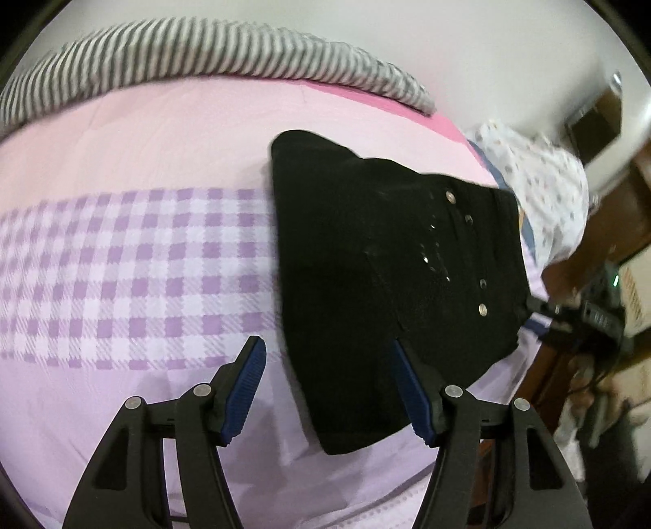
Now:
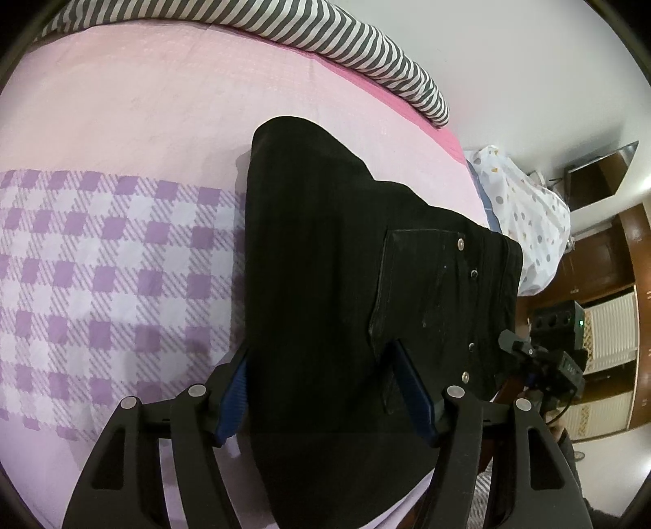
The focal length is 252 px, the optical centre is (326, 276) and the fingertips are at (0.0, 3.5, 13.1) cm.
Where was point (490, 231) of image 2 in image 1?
[479, 186]
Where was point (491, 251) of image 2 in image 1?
[481, 199]
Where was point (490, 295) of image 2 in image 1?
[491, 239]
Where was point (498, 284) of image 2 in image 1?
[496, 228]
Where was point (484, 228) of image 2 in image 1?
[472, 183]
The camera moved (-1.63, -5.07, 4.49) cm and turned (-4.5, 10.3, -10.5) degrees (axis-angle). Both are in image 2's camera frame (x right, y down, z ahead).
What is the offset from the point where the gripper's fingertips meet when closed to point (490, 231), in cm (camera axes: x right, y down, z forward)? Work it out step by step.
In image 1: (479, 186)
Lens distortion: too large to triangulate
Depth: about 20.1 cm
Right of the camera: about 15.6 cm
Down from the camera: about -4.3 cm
Offset = (right, down, depth) - fingertips = (15.6, -4.3, 20.1) - (0.0, 3.5, 13.1) = (15.6, -7.8, 7.0) cm
Between the fingers? no
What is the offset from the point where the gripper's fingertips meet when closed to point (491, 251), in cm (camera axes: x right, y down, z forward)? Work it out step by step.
In image 1: (481, 199)
Lens distortion: too large to triangulate
Depth: about 19.5 cm
Right of the camera: about 15.2 cm
Down from the camera: about -2.3 cm
Offset = (right, down, depth) - fingertips = (15.2, -2.3, 19.5) - (0.0, 3.5, 13.1) = (15.2, -5.8, 6.4) cm
Between the fingers? no
